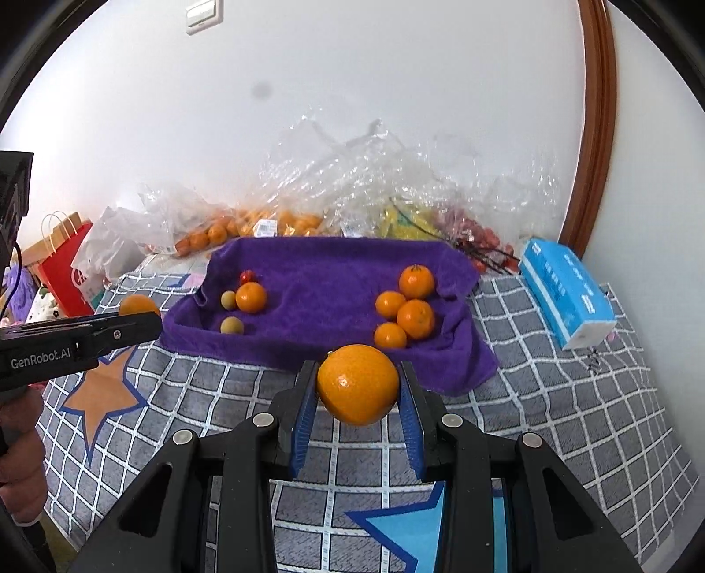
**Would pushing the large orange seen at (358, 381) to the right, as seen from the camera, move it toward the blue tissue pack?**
yes

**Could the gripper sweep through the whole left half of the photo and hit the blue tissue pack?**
no

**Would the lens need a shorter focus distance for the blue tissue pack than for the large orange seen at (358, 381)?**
no

